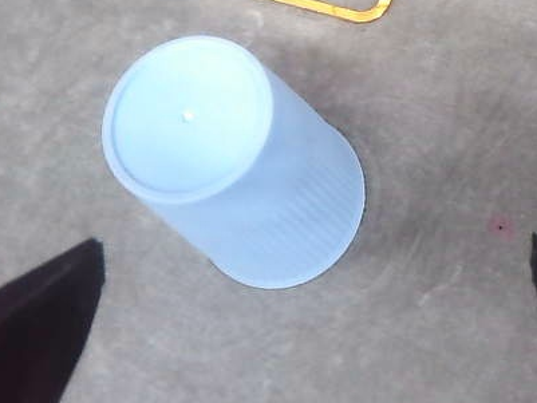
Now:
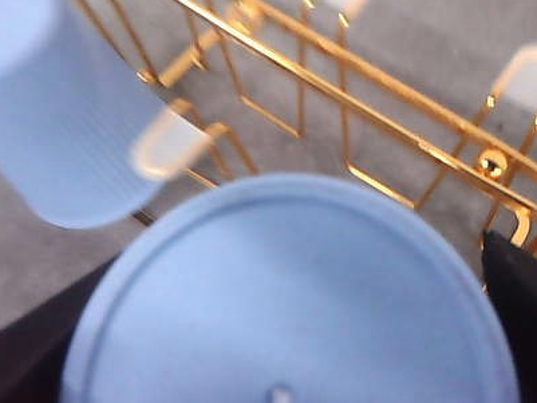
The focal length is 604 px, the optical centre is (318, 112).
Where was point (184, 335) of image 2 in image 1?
moved
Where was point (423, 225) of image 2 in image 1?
moved
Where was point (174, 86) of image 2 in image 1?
out of view
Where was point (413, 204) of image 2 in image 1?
out of view
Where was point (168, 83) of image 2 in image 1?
out of view
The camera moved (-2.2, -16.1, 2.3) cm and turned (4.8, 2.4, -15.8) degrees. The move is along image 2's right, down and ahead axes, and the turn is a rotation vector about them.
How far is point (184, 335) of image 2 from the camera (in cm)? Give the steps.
Same point in image 1: it moved, so can't triangulate
Depth by eye ≈ 7.8 cm
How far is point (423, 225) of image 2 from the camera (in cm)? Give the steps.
Same point in image 1: it moved, so can't triangulate
Depth by eye ≈ 8.2 cm
